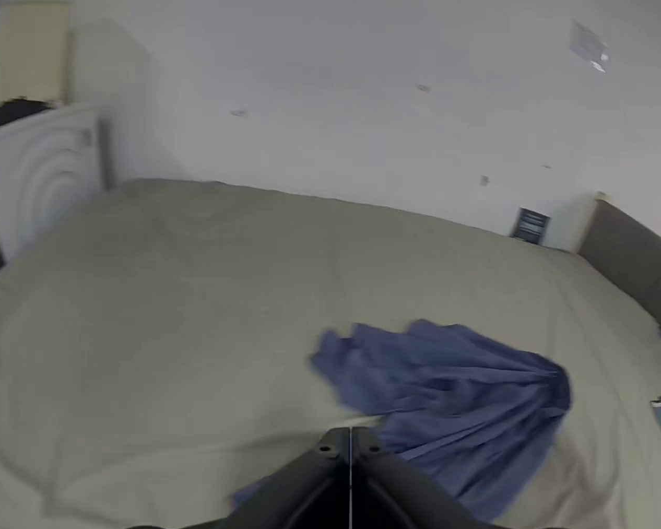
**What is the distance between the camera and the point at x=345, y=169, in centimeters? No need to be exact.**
105 centimeters or so.

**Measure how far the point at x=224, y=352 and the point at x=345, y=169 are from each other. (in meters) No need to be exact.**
That's roughly 0.85 meters.

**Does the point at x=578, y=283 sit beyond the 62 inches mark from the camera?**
no

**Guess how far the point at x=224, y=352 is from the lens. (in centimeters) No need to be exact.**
37 centimeters from the camera.

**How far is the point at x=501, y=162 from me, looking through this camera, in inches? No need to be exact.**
The point at x=501, y=162 sits about 40 inches away.

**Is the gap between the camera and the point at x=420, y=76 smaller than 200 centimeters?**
yes

